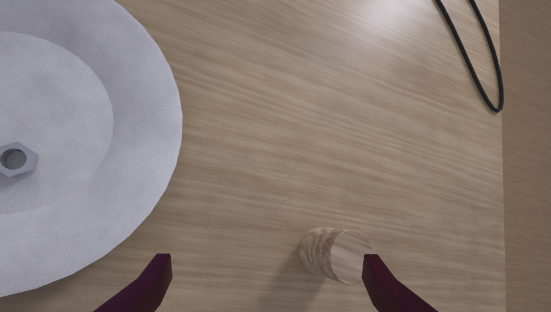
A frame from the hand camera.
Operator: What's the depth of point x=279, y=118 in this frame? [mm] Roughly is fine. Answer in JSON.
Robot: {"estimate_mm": 238}
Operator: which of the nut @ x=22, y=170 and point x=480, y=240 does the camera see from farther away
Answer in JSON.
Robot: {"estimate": "point x=480, y=240"}
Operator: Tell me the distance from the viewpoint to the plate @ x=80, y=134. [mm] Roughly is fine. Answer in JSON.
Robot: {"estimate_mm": 181}
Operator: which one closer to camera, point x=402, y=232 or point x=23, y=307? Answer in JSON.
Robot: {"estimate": "point x=23, y=307"}
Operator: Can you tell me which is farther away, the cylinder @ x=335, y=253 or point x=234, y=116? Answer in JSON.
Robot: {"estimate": "point x=234, y=116"}
